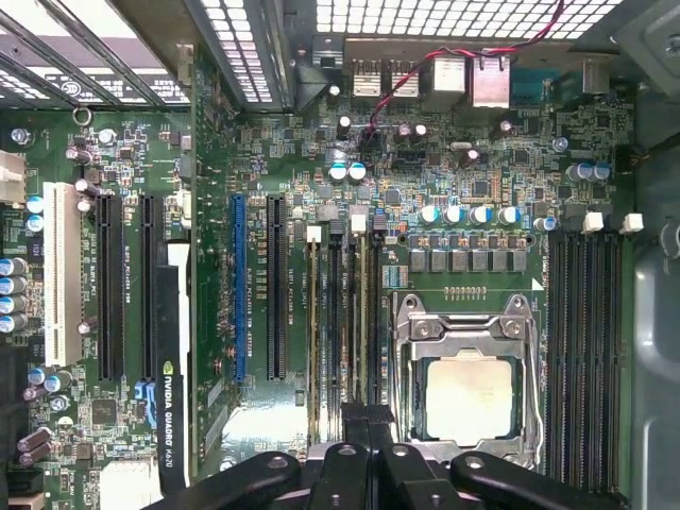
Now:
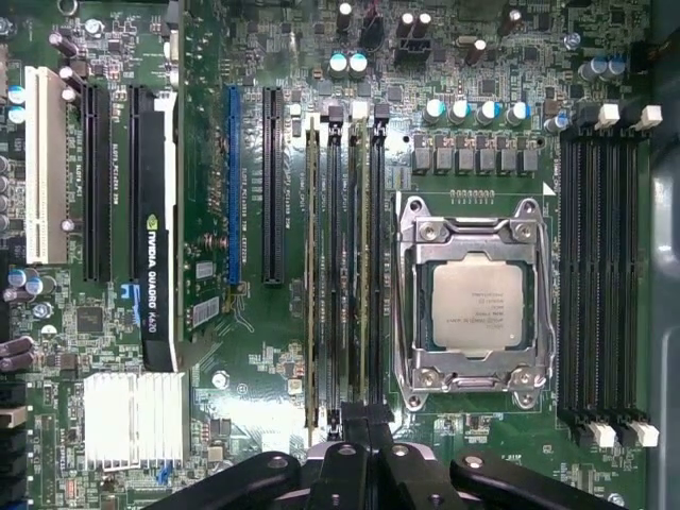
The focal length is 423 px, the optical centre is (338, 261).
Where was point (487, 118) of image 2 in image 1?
[479, 222]
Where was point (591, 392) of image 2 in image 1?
[576, 477]
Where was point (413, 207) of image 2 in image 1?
[409, 304]
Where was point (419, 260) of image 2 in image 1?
[414, 357]
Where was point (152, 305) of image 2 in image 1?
[168, 443]
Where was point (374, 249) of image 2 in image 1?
[372, 343]
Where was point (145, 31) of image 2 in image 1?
[154, 138]
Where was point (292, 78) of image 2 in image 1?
[294, 181]
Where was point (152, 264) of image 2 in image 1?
[168, 405]
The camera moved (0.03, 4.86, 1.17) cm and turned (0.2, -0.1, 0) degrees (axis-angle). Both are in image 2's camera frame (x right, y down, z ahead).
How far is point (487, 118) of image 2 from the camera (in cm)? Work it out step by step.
Same point in image 1: (479, 222)
Lens distortion: small
Corrected for the turn = (479, 222) rotated by (-0.2, 0.1, 0) degrees = (480, 223)
Parallax in y = 223 - 118 = 105 px
Pixels from centre = 223 - 261 = -38 px
Depth = (focal length * move down - pixels from centre * move ahead) / parallax = (423 * 4.86 - (-38) * 1.17) / 105 = (2055.78 - (-44.46)) / 105 = 2100.24 / 105 = 20.0 cm
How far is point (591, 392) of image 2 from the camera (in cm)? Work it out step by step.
Same point in image 1: (576, 477)
Lens distortion: small
Corrected for the turn = (576, 477) rotated by (-0.2, 0.1, 0) degrees = (577, 479)
Parallax in y = 479 - 392 = 87 px
Pixels from centre = 479 - 261 = 218 px
Depth = (focal length * move down - pixels from centre * move ahead) / parallax = (423 * 4.86 - 218 * 1.17) / 87 = (2055.78 - 255.06) / 87 = 1800.72 / 87 = 20.7 cm
